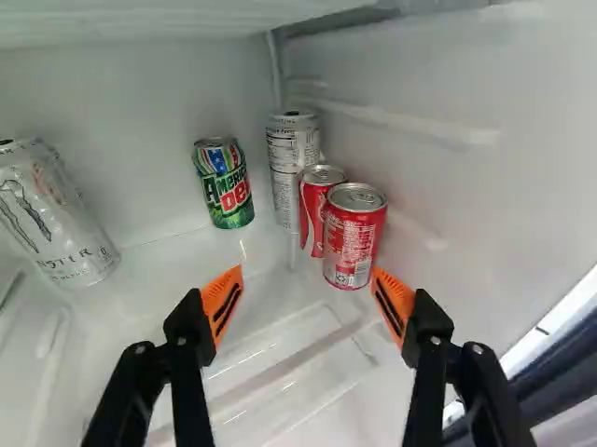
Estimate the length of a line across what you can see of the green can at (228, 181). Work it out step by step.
True size ≈ 6.0 cm
Edge pixels: (202, 186), (248, 178)
Size in the image = √((248 − 202)² + (186 − 178)²) = 47 px
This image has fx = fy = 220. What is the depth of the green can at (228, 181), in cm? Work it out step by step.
Distance from the camera = focal length × true size / size in the image = 220 × 6.0 / 47 = 28.1 cm
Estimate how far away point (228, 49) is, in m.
0.265
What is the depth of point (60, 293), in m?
0.303
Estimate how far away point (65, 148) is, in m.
0.235
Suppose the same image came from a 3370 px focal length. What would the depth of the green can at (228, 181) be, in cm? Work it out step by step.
Distance from the camera = focal length × true size / size in the image = 3370 × 6.0 / 47 = 430.2 cm
